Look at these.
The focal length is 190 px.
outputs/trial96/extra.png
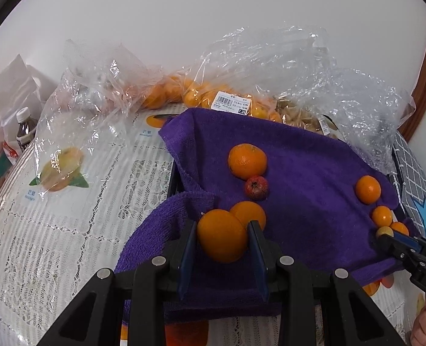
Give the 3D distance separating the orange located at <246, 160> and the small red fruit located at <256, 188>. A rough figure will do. 3 centimetres or so.
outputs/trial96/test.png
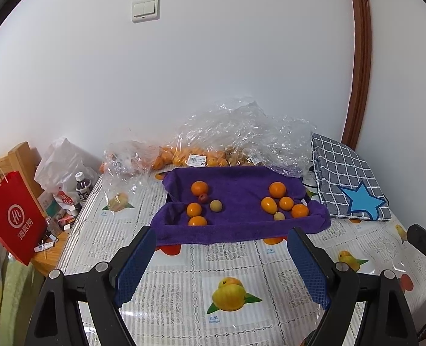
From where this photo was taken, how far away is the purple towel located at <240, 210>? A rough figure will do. Approximately 41 centimetres.
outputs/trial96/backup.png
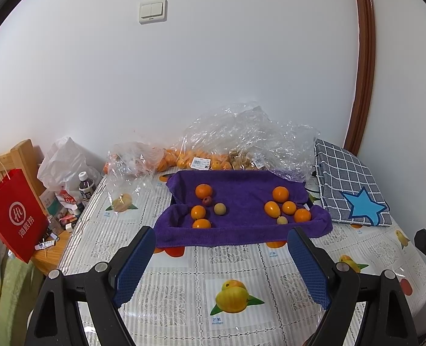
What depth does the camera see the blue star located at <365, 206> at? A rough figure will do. It's roughly 39 centimetres from the lens.
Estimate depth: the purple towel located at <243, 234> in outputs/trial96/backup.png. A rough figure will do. Its depth is about 34 centimetres.
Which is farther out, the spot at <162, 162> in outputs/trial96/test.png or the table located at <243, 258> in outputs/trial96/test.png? The spot at <162, 162> in outputs/trial96/test.png sits farther back.
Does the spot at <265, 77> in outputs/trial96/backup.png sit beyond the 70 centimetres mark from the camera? no
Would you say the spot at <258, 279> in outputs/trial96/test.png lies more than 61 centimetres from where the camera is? no
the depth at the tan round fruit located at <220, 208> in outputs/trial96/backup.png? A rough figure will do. Approximately 41 centimetres.
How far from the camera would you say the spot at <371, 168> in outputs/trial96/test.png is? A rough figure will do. 55 centimetres, roughly.
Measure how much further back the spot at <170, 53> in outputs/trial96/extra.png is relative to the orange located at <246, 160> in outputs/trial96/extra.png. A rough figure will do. Approximately 14 centimetres.
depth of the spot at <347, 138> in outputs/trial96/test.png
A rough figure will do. It's roughly 65 centimetres from the lens.
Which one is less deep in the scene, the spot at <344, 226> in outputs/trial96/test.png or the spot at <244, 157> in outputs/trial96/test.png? The spot at <344, 226> in outputs/trial96/test.png is in front.
